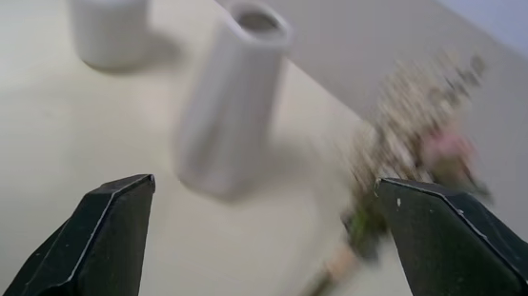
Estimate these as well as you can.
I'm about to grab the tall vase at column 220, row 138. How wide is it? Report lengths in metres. About 0.056 metres.
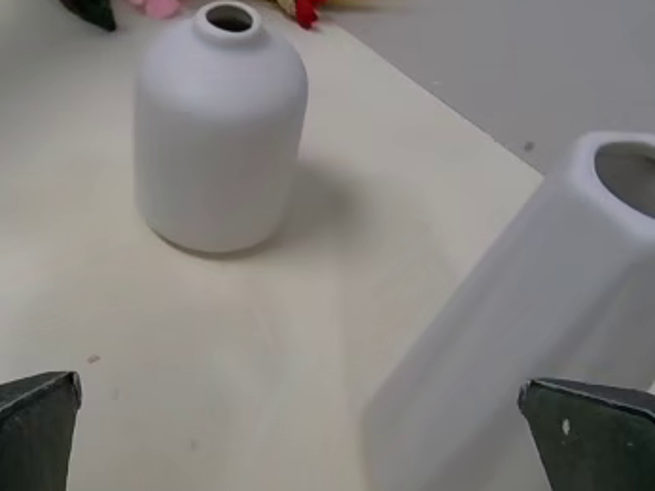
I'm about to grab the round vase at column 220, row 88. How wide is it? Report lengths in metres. About 0.069 metres.
